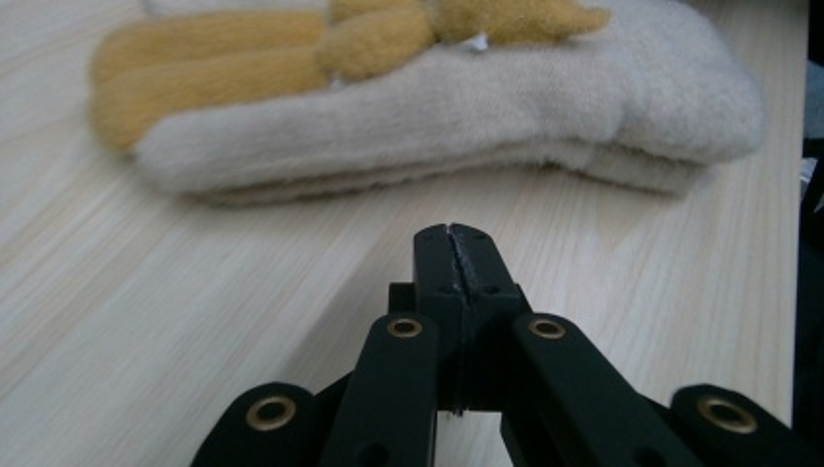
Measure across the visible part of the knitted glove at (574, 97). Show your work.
Real size ≈ 16.3 cm
Endpoints: (234, 105), (759, 93)
Size in the image = sqrt((759 - 234)^2 + (105 - 93)^2) = 525 px
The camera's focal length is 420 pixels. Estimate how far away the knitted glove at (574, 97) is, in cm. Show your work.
Depth = focal length * real size / size in the image = 420 * 16.3 / 525 = 13.0 cm
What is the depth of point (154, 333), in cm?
10.9
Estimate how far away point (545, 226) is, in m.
0.14
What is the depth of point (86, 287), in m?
0.11
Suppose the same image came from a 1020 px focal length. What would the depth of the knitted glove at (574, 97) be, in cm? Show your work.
Depth = focal length * real size / size in the image = 1020 * 16.3 / 525 = 31.7 cm
